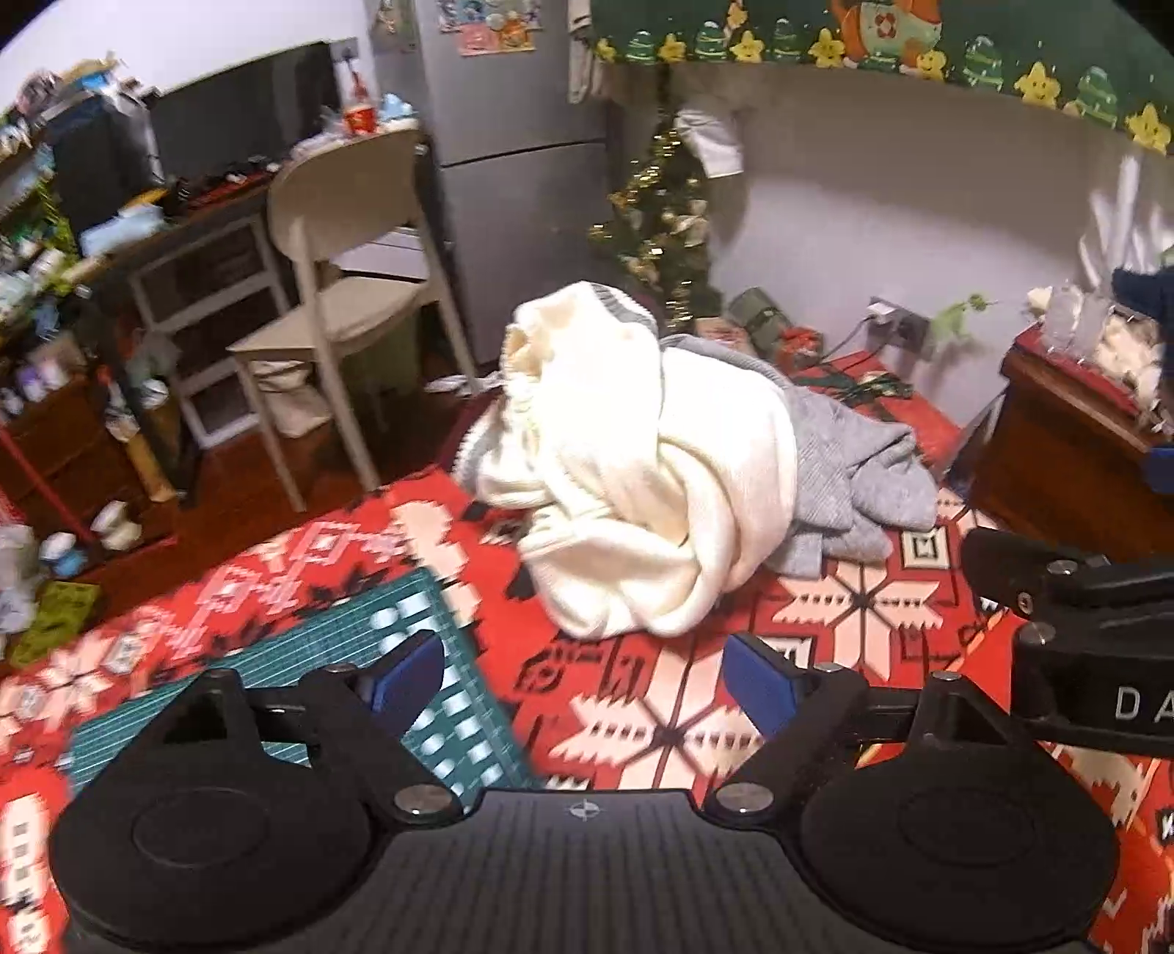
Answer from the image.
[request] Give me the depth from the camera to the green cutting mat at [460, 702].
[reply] 249 mm
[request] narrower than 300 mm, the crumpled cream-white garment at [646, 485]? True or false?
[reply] true
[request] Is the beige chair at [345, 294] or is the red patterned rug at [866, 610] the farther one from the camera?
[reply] the beige chair
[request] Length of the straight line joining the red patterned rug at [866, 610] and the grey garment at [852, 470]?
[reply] 95 mm
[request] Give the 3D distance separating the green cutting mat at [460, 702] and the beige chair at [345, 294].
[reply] 1037 mm
